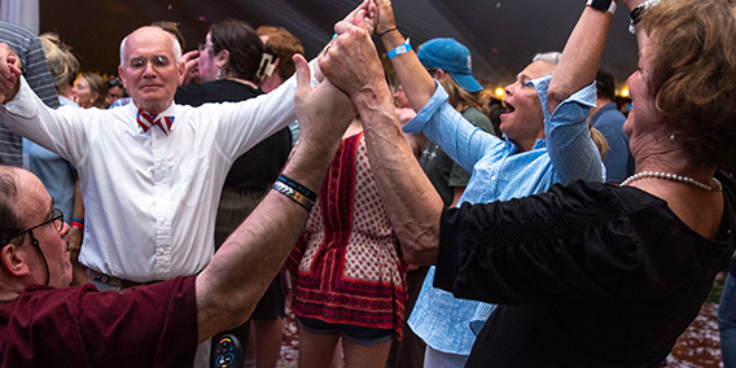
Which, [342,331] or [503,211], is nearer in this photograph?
[503,211]

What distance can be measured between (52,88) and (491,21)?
5.26 metres

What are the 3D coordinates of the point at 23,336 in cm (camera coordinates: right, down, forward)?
(-54, 24, 96)

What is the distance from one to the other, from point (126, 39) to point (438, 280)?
1734mm

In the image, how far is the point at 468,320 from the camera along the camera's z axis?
1.67 metres

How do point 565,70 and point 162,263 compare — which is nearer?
point 565,70

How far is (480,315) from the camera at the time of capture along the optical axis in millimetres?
1509

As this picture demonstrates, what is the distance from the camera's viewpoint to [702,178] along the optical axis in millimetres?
977

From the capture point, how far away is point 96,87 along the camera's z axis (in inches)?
162

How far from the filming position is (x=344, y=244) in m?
2.27

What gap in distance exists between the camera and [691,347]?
15.9 ft

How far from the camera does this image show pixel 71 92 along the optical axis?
11.8 feet

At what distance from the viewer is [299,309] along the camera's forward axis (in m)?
2.21

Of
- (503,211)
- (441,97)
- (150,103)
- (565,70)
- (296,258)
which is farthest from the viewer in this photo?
(296,258)

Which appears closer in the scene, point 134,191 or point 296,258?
point 134,191

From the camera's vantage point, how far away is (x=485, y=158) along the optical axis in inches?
71.1

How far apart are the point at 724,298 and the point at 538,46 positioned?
383cm

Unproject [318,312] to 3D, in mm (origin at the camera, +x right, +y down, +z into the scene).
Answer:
(-176, 453, 2176)

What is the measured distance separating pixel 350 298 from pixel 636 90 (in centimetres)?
135

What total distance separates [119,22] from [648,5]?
938cm

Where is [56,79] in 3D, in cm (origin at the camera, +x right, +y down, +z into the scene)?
(-150, -50, 301)

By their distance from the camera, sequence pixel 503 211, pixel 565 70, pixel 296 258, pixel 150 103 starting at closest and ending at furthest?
pixel 503 211 < pixel 565 70 < pixel 150 103 < pixel 296 258

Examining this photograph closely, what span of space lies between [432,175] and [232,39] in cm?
105
